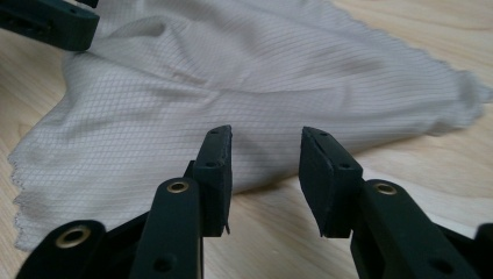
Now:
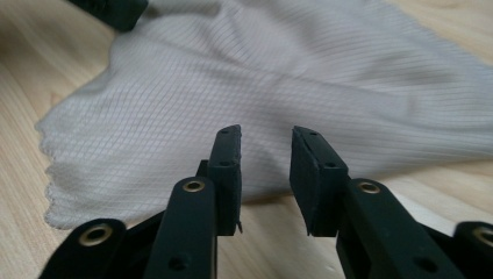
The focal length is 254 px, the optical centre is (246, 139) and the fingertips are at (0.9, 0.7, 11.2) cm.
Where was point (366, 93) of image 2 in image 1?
[306, 90]
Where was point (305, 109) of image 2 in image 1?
[255, 112]
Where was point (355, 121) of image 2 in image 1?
[299, 117]
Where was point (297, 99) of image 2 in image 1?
[247, 102]
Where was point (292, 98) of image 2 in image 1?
[243, 102]
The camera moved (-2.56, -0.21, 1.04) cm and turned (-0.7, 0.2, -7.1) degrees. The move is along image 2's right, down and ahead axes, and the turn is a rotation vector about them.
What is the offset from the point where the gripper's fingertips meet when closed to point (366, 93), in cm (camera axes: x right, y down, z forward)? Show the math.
Match in image 1: (306, 90)
Lens distortion: small
Corrected for the turn = (306, 90) rotated by (0.7, -0.2, 7.1) degrees = (311, 95)
Disparity in x = 311 - 366 = -55 px
Pixels from centre = 311 - 246 = 65 px
Depth = (focal length · move right - pixels from centre · move ahead) / disparity = (254 · (-2.56) - 65 · 1.04) / (-55) = (-650.24 - 67.6) / (-55) = -717.84 / (-55) = 13.1 cm
Right of the camera = (x - centre x) · depth / focal length = (366 - 246) · 13.1 / 254 = 6.2 cm
Down from the camera = (y - centre y) · depth / focal length = (93 - 139) · 13.1 / 254 = -2.4 cm
Offset = (right, down, depth) - fingertips = (6.2, -2.4, 13.1) - (0.9, 0.7, 11.2) = (5.3, -3.1, 1.9) cm
Would the fingertips close on that exact spot? no
